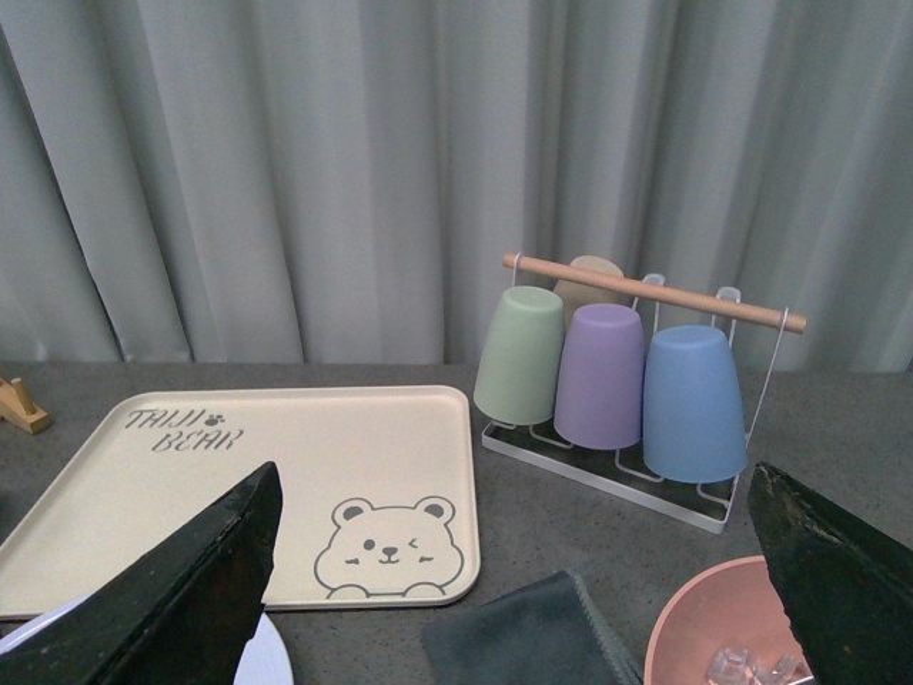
(1) Does the cup stand near <614, 480> lie on the left-hand or right-hand side of the gripper? Tell me briefly.
Solution: Right!
(2) Please tell me how far I should go up or down in the tool frame to center on the cup stand near <614, 480>. [inches] Tell me briefly.
Solution: Target offset 11.2 inches down.
(3) how far do I still have to push forward to be even with the cup stand near <614, 480>
[inches] Answer in a sentence.
Solution: It's 12.0 inches.
